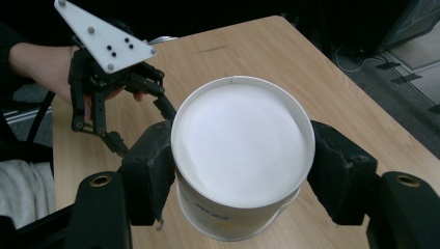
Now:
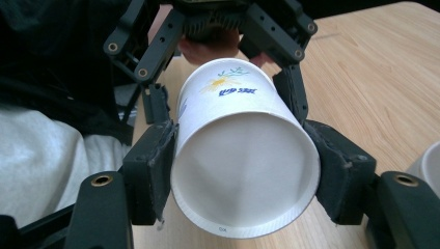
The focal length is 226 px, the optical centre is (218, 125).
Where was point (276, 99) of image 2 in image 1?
hidden
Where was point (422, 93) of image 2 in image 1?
hidden
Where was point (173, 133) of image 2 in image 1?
on the gripper
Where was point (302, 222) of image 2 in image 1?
hidden
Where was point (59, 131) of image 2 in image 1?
out of view
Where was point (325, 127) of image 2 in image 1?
on the gripper
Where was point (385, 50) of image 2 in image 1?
[258, 62]
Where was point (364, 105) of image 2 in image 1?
hidden
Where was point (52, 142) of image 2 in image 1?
out of view
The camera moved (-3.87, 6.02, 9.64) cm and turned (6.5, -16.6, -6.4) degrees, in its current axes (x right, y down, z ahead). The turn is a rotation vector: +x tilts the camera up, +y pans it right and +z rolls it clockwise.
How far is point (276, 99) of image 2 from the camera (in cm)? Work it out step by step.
Match in image 1: hidden, so can't triangulate
Depth by eye ≈ 8.8 cm
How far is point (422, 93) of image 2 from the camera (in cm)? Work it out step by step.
Match in image 1: hidden, so can't triangulate
Depth by eye ≈ 30.8 cm
